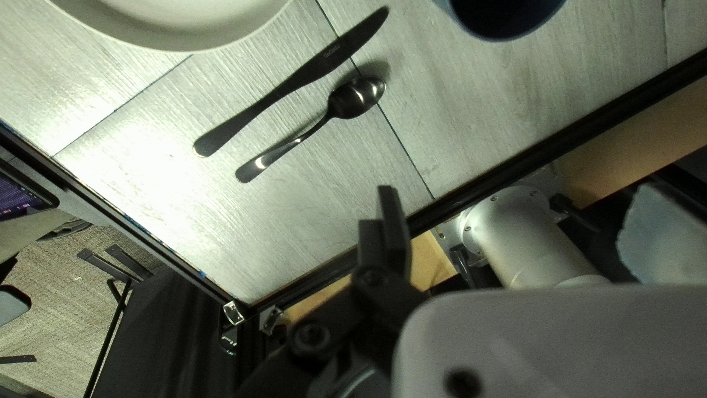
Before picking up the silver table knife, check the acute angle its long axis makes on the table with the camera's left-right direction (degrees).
32°
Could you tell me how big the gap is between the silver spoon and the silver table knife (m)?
0.016 metres
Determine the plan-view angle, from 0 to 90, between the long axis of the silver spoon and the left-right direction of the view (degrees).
31°
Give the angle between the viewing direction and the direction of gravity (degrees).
38°
